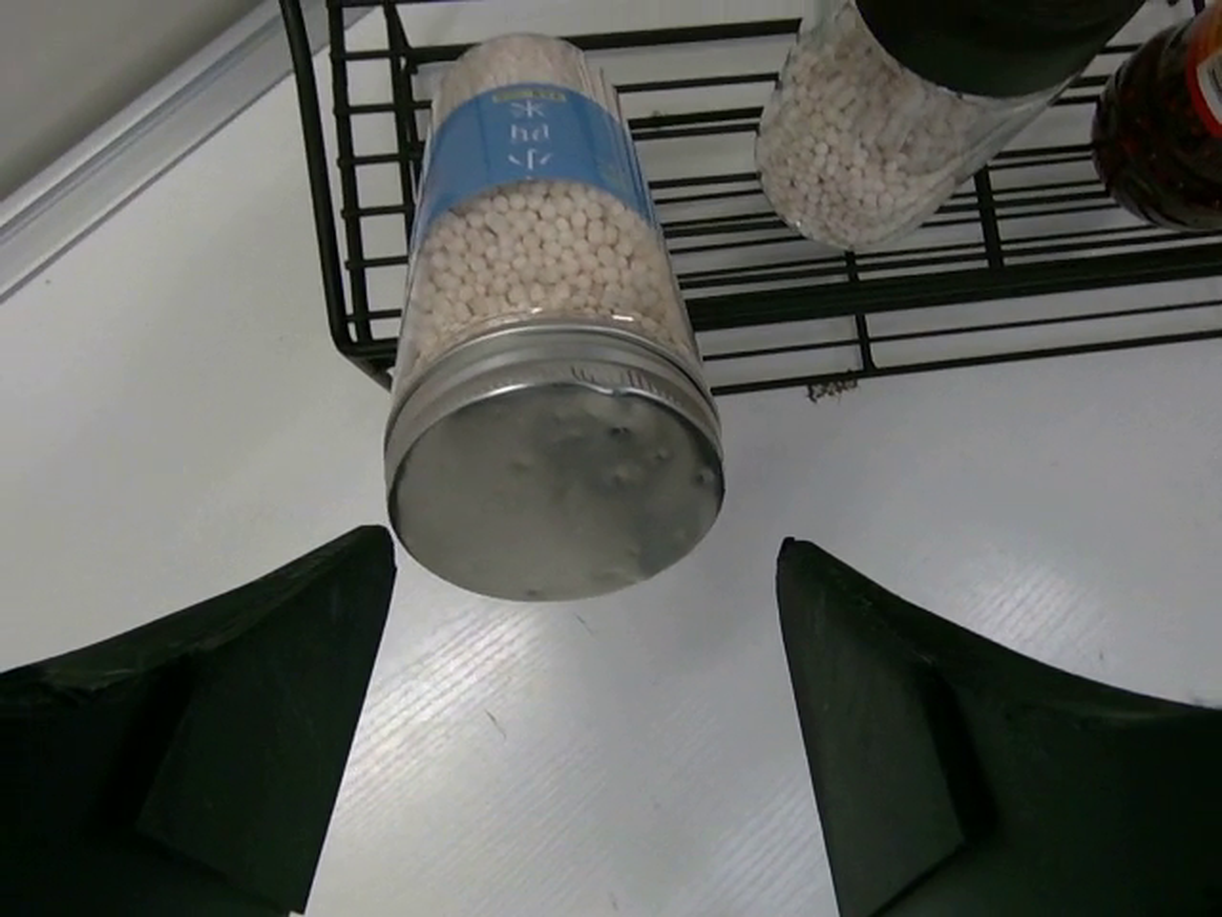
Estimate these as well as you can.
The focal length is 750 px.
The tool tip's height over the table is 22.7cm.
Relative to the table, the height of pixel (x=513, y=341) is 26.5cm.
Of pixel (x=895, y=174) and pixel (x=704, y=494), pixel (x=895, y=174) is lower.
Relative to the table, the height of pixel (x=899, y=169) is 19.5cm.
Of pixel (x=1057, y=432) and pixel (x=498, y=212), pixel (x=1057, y=432) is lower.
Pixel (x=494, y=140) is 22.5cm above the table.
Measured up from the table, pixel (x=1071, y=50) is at 24.1cm.
